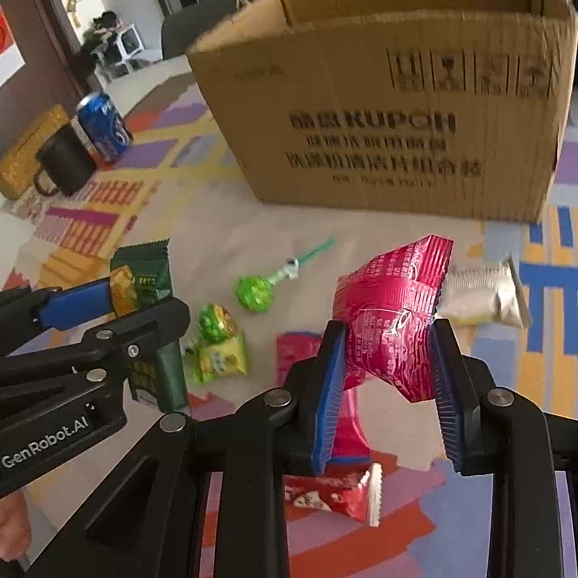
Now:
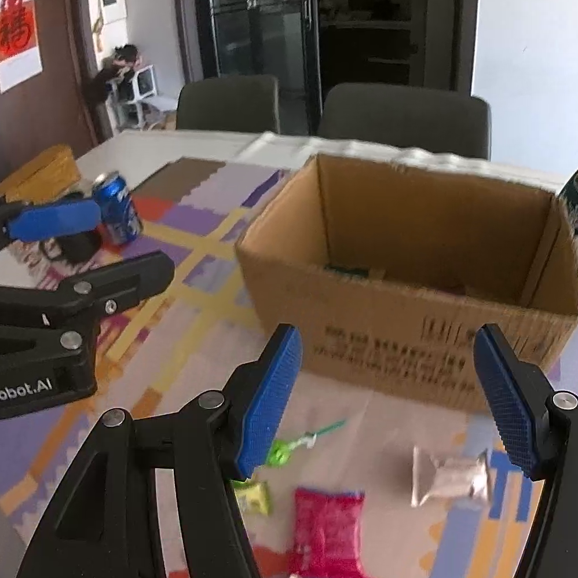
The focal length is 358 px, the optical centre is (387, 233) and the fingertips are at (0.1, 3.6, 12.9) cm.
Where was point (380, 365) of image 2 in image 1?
[362, 157]
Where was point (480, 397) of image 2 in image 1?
[490, 184]
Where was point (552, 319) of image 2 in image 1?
[539, 21]
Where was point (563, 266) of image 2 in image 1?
[555, 9]
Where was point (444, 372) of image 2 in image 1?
[436, 145]
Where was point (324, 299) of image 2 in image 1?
[279, 70]
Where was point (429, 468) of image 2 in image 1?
[436, 277]
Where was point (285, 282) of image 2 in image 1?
[238, 68]
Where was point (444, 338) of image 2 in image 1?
[419, 80]
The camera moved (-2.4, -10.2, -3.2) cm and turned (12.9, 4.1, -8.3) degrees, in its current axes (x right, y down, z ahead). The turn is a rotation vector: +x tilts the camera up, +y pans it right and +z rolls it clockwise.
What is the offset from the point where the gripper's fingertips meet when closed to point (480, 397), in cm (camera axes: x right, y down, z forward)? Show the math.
In image 1: (490, 184)
Lens distortion: too large to triangulate
Depth ~ 25.4 cm
Right of the camera ~ 7.3 cm
Down from the camera ~ 12.8 cm
From the fingertips = (right, down, depth) - fingertips = (7.3, 12.8, 25.4) - (0.1, 3.6, 12.9) = (7.2, 9.2, 12.5) cm
Between the fingers? no
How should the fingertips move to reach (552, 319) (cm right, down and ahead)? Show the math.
In image 1: (539, 21)
Lens distortion: too large to triangulate
Depth ~ 18.1 cm
Right of the camera ~ 9.2 cm
Down from the camera ~ 4.8 cm
From the fingertips = (right, down, depth) - fingertips = (9.2, 4.8, 18.1) - (0.1, 3.6, 12.9) = (9.1, 1.2, 5.2) cm
Between the fingers? no
